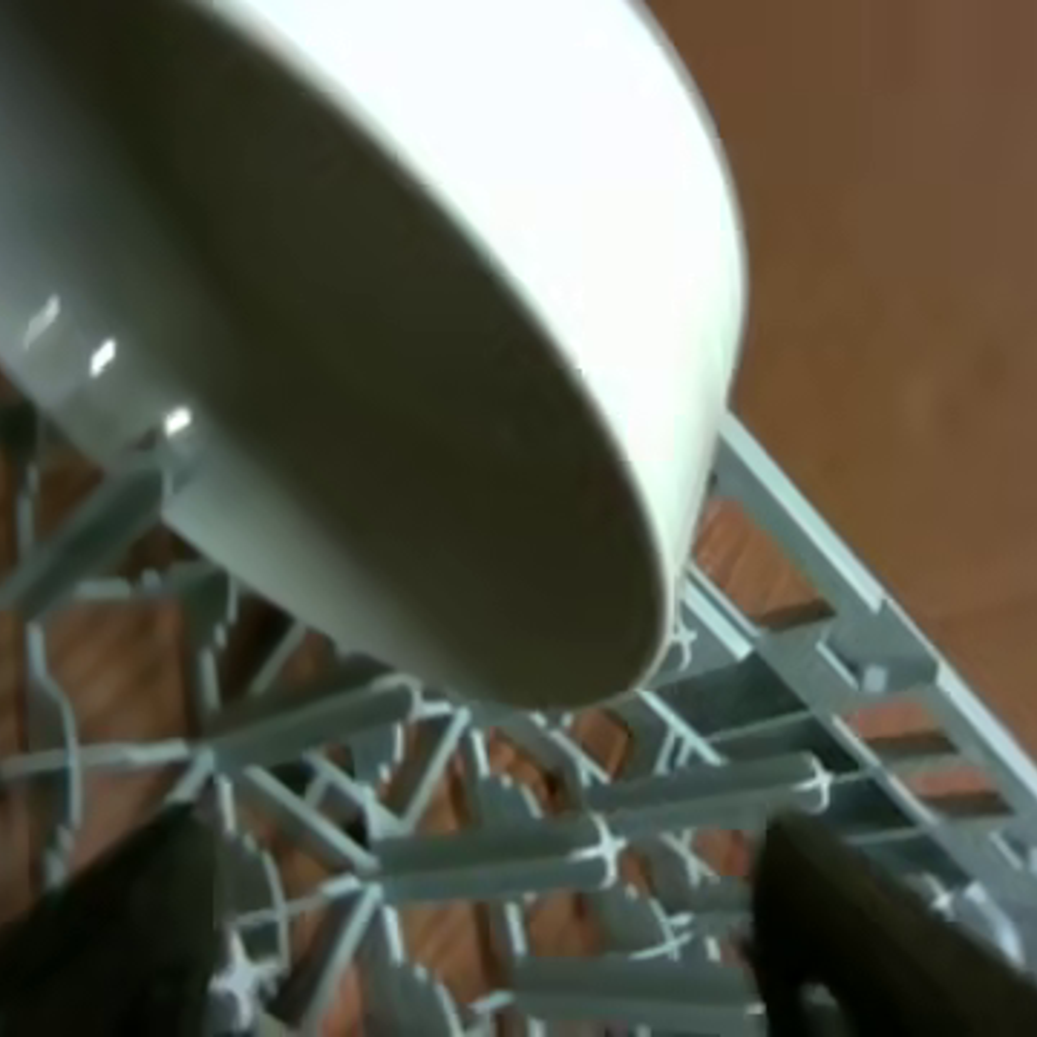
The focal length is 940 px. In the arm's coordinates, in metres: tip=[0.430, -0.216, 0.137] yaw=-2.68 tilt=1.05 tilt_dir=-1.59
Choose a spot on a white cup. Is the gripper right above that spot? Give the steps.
White cup: at (289, 260)
Going straight down, the gripper lands at: (76, 906)
Gap right in the picture ≈ -0.018 m (measured parallel to the ground, though from here the point appears right of the landing spot)
Gap up in the picture ≈ 0.086 m
Picture right, in the arm's axes = (cos(yaw), sin(yaw)) = (cos(-2.68), sin(-2.68)) = (-0.895, -0.445)
Picture up, in the arm's axes = (-sin(yaw), cos(yaw)) = (0.445, -0.895)
Move = gap right × picture right + gap up × picture up = -0.018 × (-0.895, -0.445) + 0.086 × (0.445, -0.895) = (0.054, -0.069) m
Target = tip + move = (0.430, -0.216) + (0.054, -0.069) = (0.484, -0.285) m
Distance to move = √(0.054² + (-0.069)²) = 0.088 m
Lined up (within 0.02 m)? 0.088 ≥ 0.02, so no
